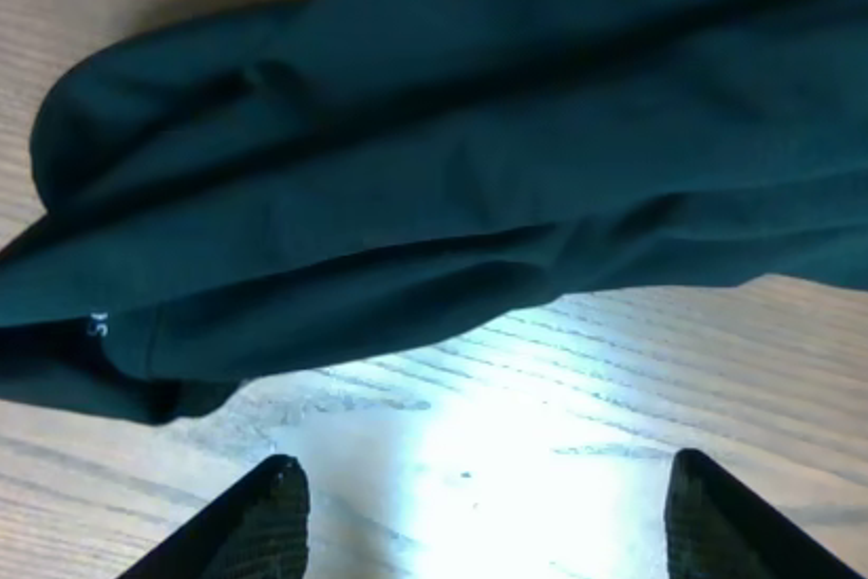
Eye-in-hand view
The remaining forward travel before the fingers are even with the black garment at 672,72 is 13.4 centimeters.
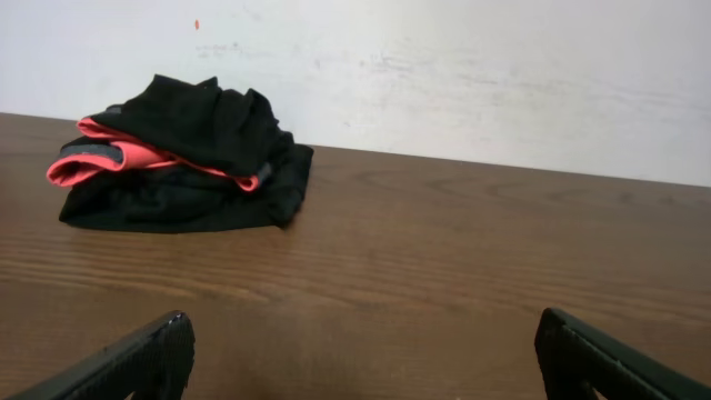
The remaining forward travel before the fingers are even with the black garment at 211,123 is 31.0 centimeters.
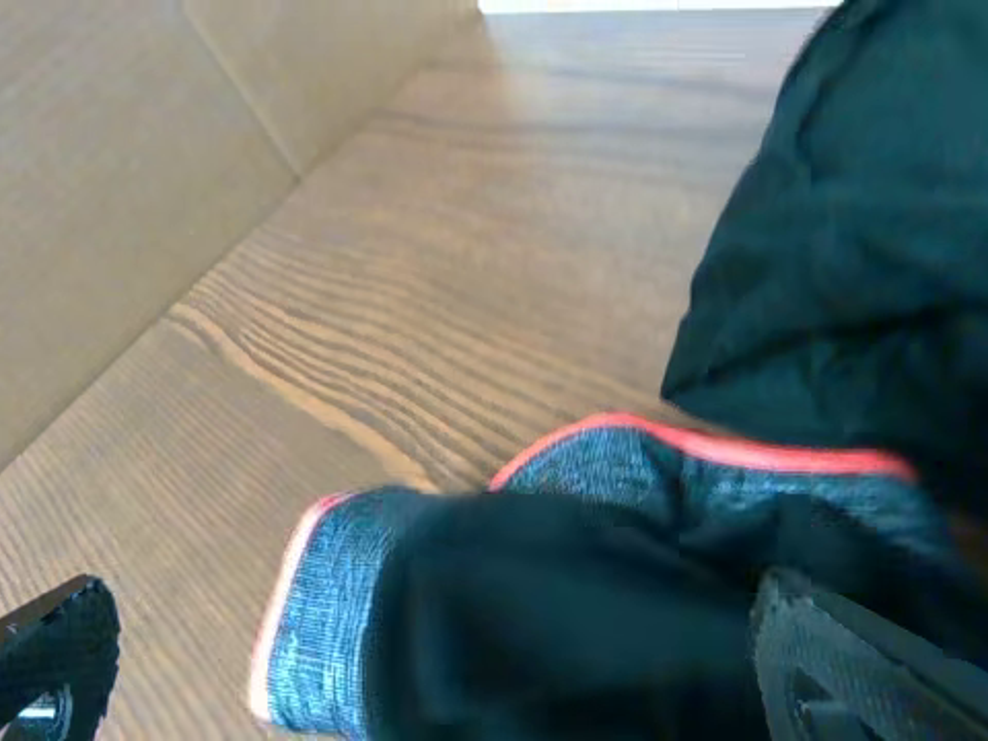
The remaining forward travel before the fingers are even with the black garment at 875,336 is 9.8 centimeters.
